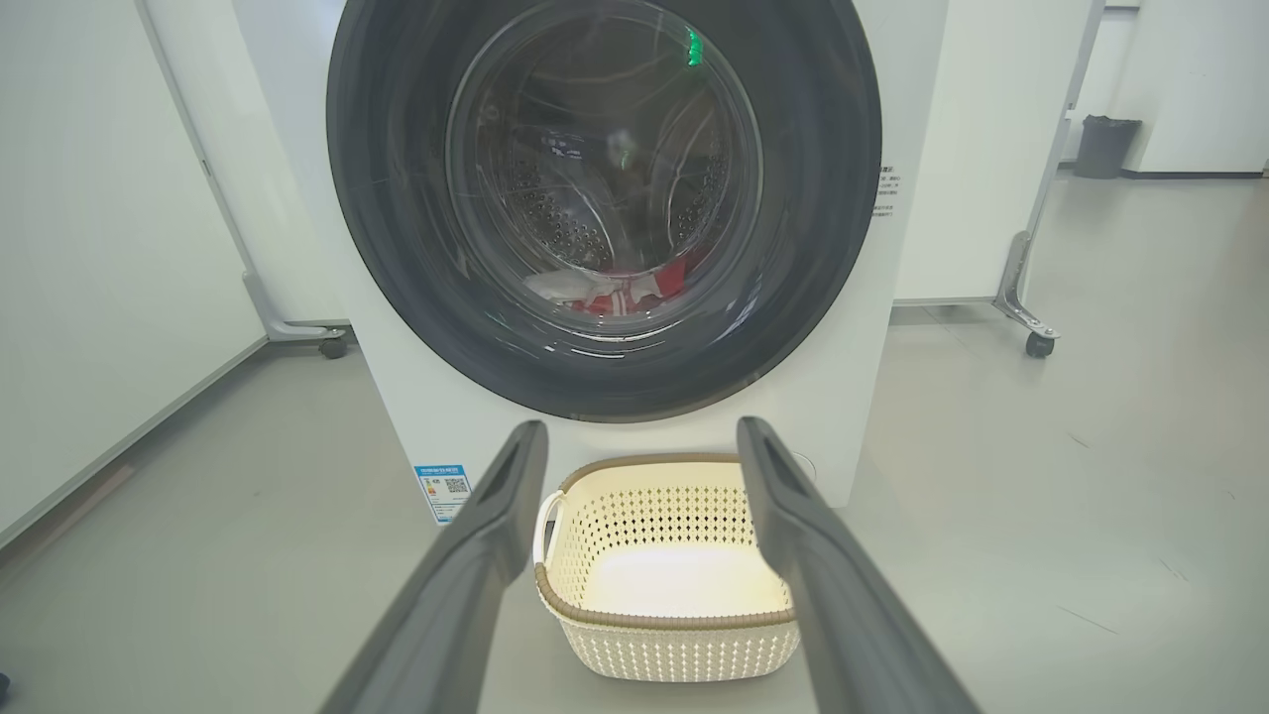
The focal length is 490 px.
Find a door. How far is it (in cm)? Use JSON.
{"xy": [398, 278], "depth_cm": 45.4}
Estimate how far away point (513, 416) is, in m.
0.563
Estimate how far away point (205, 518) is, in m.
0.747
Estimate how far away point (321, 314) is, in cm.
121.2
